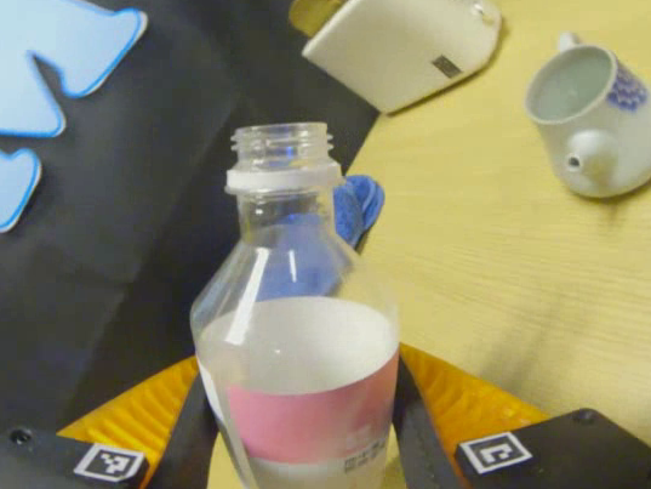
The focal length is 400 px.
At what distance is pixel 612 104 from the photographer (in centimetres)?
12.5

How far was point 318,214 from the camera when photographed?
10.9cm

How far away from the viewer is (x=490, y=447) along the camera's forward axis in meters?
0.078

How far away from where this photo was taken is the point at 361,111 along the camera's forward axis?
1.763 ft

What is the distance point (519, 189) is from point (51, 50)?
1.848 ft

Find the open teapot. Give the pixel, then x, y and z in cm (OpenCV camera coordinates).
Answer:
(600, 118), at (12.5, -5.6, 13.2)

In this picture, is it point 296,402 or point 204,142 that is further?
point 204,142

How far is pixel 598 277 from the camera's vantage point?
0.161 meters

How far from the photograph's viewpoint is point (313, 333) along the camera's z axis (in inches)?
3.94

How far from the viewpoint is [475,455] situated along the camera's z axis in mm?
75

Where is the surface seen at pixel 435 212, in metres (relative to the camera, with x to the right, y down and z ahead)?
(0.097, -0.029, 0.329)

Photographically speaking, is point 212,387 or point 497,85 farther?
point 497,85

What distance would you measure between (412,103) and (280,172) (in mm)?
442

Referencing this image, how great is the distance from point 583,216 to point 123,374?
1.755 feet

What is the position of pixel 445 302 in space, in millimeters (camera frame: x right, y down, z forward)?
(82, 47, 256)

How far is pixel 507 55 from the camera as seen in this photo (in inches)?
13.10

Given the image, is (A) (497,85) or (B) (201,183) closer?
(A) (497,85)

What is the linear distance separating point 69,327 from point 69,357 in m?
0.051
